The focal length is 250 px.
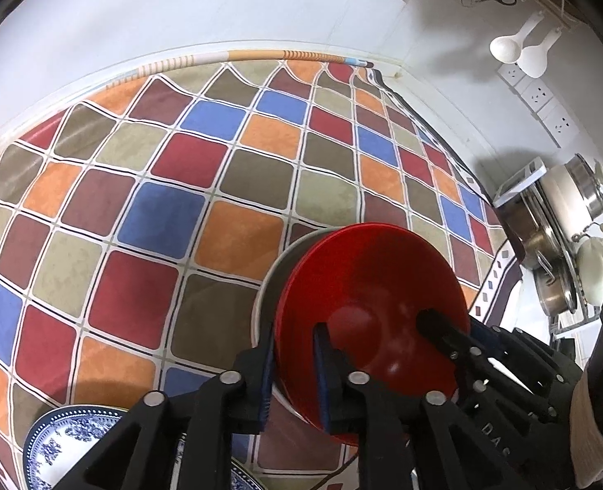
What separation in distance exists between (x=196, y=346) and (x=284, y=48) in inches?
17.32

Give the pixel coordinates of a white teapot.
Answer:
(594, 266)

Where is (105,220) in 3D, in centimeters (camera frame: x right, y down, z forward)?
(-16.7, -2.5, 16.9)

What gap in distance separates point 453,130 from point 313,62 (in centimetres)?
42.4

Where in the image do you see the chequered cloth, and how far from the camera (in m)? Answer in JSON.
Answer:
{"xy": [153, 191], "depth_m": 0.196}

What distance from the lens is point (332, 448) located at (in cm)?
14.9

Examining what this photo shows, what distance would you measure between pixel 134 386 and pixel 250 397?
12.7 cm

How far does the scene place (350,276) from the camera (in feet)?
0.515

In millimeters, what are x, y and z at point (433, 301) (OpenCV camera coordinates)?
(86, 35, 145)

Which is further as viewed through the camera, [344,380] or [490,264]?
[490,264]

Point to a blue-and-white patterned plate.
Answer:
(62, 444)

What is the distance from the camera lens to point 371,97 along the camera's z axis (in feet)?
1.414

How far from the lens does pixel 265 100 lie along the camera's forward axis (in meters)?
0.305

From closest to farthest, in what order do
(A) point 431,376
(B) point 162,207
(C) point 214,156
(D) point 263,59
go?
(A) point 431,376 < (B) point 162,207 < (C) point 214,156 < (D) point 263,59

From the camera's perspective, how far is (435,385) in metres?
0.124

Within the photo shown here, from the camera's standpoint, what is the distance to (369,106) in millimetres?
403

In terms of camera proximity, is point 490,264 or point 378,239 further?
point 490,264

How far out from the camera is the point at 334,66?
1.335 ft

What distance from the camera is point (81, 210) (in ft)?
0.535

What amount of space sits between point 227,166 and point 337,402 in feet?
0.744
